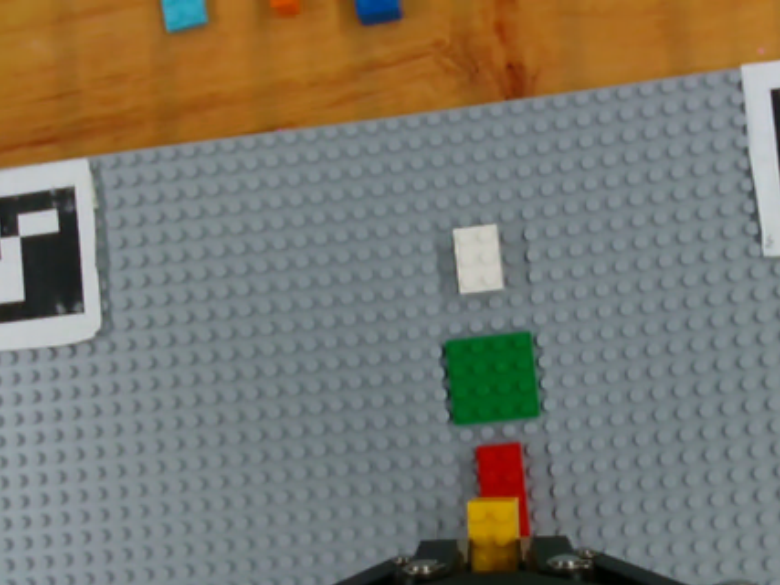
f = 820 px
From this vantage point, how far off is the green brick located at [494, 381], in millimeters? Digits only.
300

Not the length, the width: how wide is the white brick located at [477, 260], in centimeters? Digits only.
1.6

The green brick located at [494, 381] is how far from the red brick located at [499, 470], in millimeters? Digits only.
32

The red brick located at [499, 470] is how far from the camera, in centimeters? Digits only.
29.3

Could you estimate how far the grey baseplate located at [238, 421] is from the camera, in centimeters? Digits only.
31.1

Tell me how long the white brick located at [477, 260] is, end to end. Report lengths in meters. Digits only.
0.024

